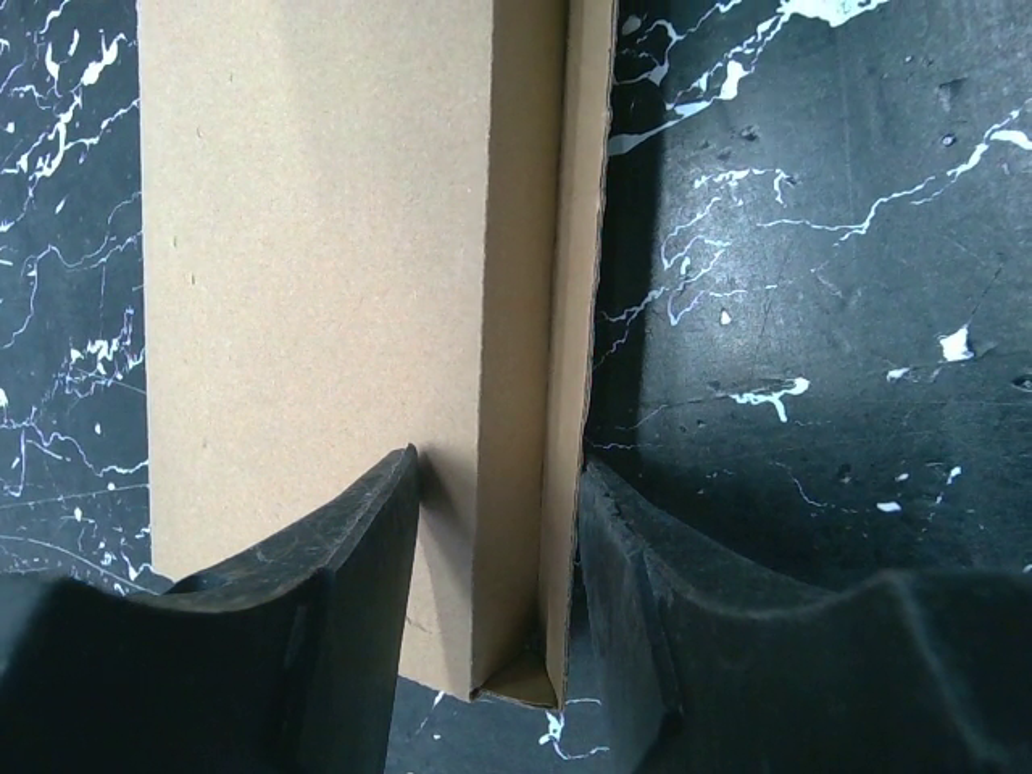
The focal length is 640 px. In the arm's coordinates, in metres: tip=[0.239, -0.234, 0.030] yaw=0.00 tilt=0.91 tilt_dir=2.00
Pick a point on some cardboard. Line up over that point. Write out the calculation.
Cardboard: pixel (357, 189)
Spot straight below the gripper: (496, 471)
Gap right in the image ≈ -0.033 m
Gap up in the image ≈ 0.066 m
Image right, in the arm's axes = (cos(yaw), sin(yaw)) = (cos(0.00), sin(0.00)) = (1.000, 0.000)
Image up, in the arm's axes = (-sin(yaw), cos(yaw)) = (0.000, 1.000)
Move = gap right × image right + gap up × image up = -0.033 × (1.000, 0.000) + 0.066 × (0.000, 1.000) = (-0.033, 0.066) m
Goal = tip + move = (0.239, -0.234) + (-0.033, 0.066) = (0.206, -0.168) m
Distance to move = √((-0.033)² + 0.066²) = 0.074 m
Lined up before the move (within 0.02 m)? 0.074 ≥ 0.02, so no
